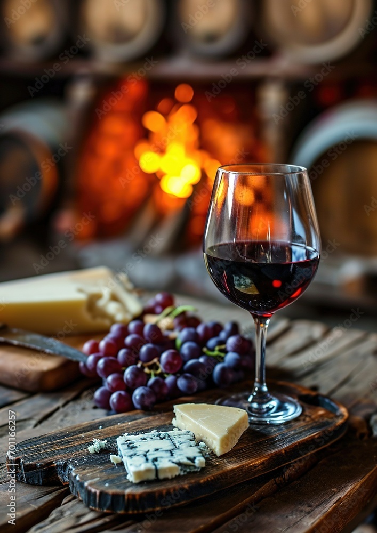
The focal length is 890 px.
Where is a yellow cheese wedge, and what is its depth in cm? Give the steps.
Location: (212, 424)
Opposite edges: (174, 413), (242, 432)
Size in the image = sqrt((242 - 174)^2 + (432 - 413)^2) = 71 px
Physical size: about 5.5 cm
Depth = focal length * physical size / size in the image = 890 * 5.5 / 71 = 68.9 cm
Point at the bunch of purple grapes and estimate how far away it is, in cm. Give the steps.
Location: (165, 359)
Opposite edges: (81, 372), (253, 346)
Size in the image = sqrt((253 - 81)^2 + (372 - 346)^2) = 174 px
Physical size: about 15.9 cm
Depth = focal length * physical size / size in the image = 890 * 15.9 / 174 = 81.3 cm
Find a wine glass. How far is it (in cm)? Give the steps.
Location: (263, 259)
Opposite edges: (261, 163), (265, 421)
Size in the image = sqrt((265 - 261)^2 + (421 - 163)^2) = 258 px
Physical size: about 20.9 cm
Depth = focal length * physical size / size in the image = 890 * 20.9 / 258 = 72.1 cm
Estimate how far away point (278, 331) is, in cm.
100.5
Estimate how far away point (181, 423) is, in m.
0.706
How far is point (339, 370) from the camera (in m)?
0.888
